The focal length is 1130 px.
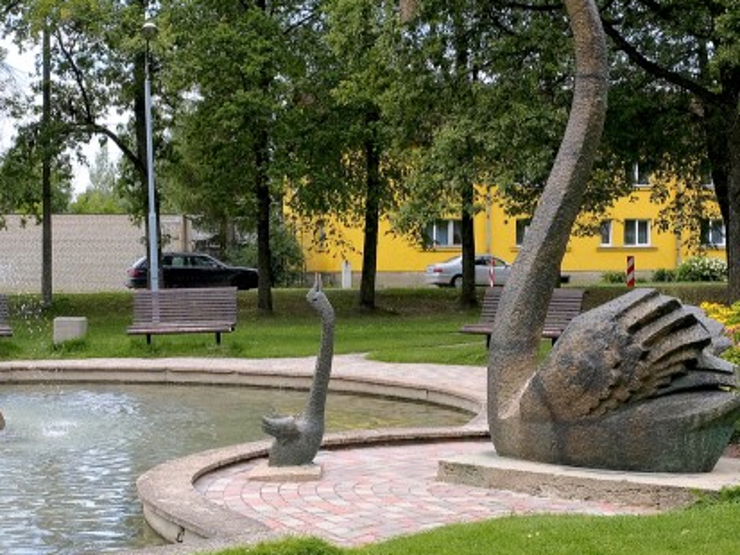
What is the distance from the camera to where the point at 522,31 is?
58.5 feet

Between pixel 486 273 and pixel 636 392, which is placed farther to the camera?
pixel 486 273

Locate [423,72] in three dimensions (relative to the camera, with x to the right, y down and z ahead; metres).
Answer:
(0.84, -3.36, 18.90)

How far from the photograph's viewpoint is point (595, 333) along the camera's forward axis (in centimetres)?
702

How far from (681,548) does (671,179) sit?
20.3m

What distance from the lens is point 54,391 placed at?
45.0ft

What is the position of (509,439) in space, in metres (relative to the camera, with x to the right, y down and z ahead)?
(0.88, 1.05, 7.51)

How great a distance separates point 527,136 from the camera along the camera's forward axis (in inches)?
667

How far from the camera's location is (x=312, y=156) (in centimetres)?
2510

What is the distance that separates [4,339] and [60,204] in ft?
59.7

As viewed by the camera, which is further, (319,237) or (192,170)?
(319,237)

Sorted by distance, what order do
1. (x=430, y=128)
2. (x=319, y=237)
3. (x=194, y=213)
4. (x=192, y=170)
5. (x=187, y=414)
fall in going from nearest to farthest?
(x=187, y=414) → (x=430, y=128) → (x=192, y=170) → (x=319, y=237) → (x=194, y=213)

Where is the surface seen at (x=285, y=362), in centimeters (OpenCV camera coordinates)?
(-117, 117, 1558)

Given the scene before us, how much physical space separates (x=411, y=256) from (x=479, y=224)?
3.75 m

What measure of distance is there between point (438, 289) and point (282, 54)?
12.7 meters

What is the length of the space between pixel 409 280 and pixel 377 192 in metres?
17.7

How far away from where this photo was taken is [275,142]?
81.6ft

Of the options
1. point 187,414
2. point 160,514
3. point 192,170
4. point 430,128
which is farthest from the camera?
point 192,170

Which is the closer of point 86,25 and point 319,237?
point 86,25

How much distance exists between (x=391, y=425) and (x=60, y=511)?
474 cm

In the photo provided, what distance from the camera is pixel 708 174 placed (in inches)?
871

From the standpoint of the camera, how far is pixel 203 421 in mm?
11059

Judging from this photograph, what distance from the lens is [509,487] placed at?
7.25 meters
